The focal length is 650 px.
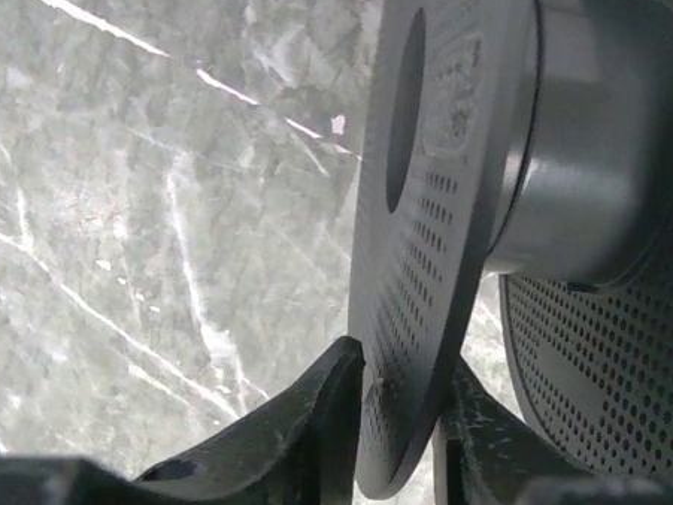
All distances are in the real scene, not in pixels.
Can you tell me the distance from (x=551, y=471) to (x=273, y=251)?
242 millimetres

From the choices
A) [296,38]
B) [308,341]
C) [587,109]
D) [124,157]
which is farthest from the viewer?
[308,341]

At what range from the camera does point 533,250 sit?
0.504ft

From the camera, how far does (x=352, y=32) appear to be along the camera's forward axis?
0.273 metres

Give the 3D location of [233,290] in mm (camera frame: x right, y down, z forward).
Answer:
(-48, 18, 316)

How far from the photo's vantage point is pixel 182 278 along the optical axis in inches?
12.46

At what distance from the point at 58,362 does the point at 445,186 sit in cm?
28.6

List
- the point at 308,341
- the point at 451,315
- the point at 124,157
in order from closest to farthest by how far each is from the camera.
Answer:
the point at 451,315 → the point at 124,157 → the point at 308,341

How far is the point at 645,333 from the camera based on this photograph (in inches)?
5.73

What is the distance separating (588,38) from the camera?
0.140 metres

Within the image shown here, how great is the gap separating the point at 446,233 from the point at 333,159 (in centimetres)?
19.4

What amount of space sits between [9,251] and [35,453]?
0.111m

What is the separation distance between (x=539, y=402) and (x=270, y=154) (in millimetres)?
161

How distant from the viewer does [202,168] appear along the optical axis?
29.9 cm

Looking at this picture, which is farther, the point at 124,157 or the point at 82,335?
the point at 82,335

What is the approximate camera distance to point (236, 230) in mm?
306

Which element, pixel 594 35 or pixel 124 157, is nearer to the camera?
pixel 594 35

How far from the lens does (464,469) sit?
7.8cm

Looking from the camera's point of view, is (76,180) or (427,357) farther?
(76,180)

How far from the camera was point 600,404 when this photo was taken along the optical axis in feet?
0.528

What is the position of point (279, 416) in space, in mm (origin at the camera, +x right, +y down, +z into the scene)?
(-8, 25, 98)

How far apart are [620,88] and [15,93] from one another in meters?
0.256

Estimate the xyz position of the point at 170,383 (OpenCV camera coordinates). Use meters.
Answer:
(-0.082, 0.066, 0.335)
